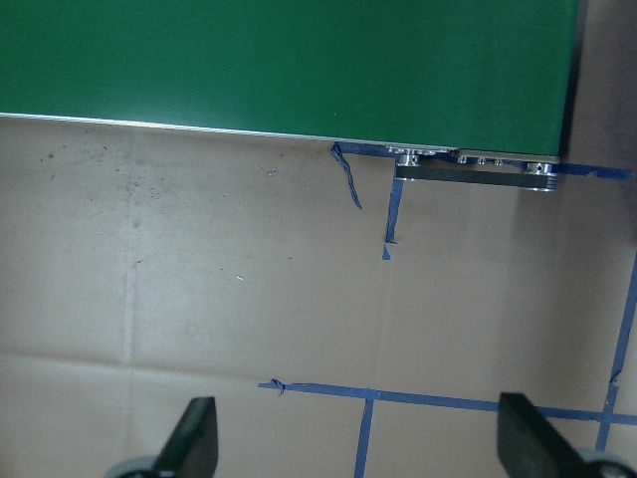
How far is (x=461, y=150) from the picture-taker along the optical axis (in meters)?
0.36

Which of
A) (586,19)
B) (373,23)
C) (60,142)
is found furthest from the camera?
(60,142)

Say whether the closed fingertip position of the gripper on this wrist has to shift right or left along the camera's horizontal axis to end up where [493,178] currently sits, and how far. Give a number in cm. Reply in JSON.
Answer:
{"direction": "right", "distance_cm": 12.5}

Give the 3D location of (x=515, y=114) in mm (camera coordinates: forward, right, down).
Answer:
(354, 149, -96)

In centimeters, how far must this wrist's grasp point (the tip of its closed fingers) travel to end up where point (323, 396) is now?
32.4

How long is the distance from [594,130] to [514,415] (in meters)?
0.38

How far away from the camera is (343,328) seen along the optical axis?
45.7cm

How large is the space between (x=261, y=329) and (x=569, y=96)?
1.187 ft

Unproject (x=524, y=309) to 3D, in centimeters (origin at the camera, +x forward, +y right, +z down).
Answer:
(44.9, 19.7, 6.8)

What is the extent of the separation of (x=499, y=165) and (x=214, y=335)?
0.31 m

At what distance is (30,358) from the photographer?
0.47 meters

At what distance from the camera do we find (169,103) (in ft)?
1.18

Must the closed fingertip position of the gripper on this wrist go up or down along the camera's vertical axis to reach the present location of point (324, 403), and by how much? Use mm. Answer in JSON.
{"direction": "down", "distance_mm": 109}

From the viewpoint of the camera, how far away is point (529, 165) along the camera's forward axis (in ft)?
1.19

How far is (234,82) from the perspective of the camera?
1.174ft

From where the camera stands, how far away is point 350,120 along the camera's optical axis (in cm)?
35.9

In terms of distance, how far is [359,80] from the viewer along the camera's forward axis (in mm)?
355

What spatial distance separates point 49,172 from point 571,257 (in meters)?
0.51

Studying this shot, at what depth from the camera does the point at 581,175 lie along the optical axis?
42.9cm

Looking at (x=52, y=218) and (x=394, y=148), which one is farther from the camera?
(x=52, y=218)

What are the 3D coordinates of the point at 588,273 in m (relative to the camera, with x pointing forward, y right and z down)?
(0.442, 0.256, 0.033)

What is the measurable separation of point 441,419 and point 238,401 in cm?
20.6

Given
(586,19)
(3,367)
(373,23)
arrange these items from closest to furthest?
(373,23) < (586,19) < (3,367)

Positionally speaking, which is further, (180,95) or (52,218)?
(52,218)

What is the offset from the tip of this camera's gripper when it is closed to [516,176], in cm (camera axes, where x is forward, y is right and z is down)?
(20.2, 14.1, -10.6)

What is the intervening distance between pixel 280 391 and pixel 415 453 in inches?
6.00

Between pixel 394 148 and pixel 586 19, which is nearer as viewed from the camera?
pixel 394 148
